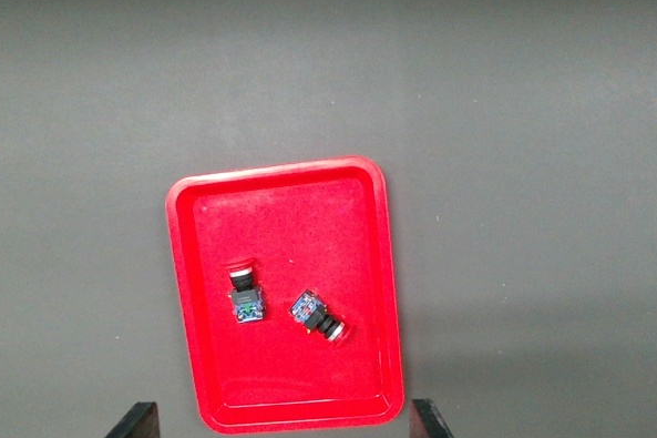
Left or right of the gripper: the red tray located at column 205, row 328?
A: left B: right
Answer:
A
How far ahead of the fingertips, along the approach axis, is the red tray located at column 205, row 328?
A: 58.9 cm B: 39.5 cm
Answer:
B
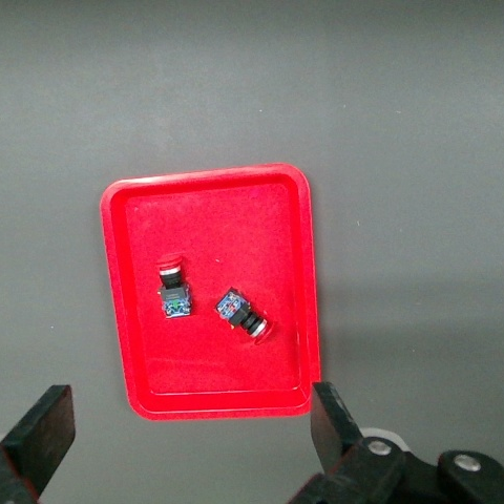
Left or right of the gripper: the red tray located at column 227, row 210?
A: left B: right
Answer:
B
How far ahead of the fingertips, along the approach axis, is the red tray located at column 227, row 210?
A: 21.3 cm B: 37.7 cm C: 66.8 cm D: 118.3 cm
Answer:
B
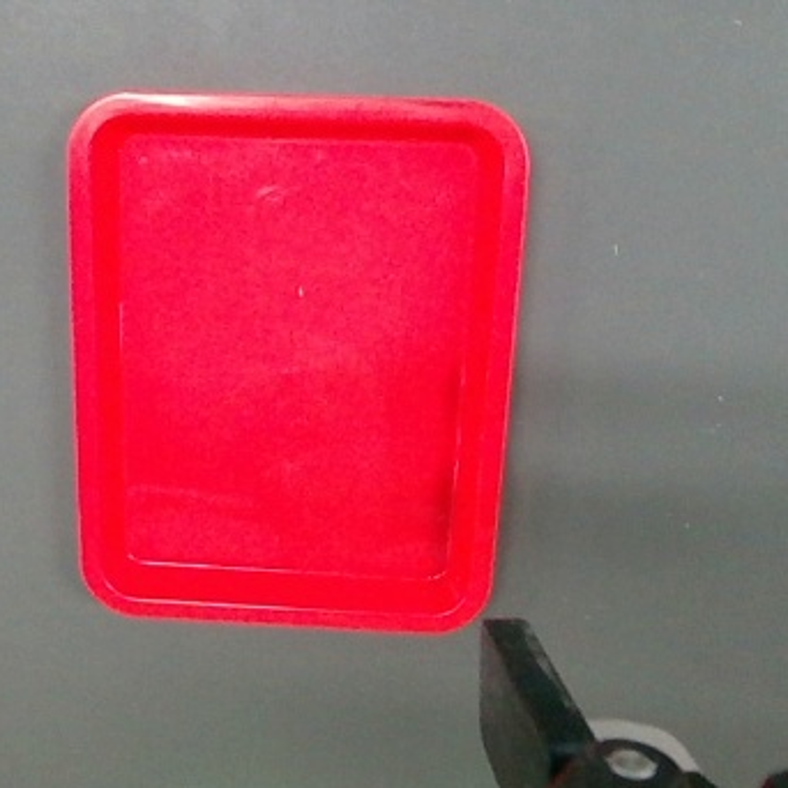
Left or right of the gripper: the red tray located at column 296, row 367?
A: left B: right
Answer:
B
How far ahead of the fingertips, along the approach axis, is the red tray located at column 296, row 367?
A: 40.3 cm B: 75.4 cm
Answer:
A
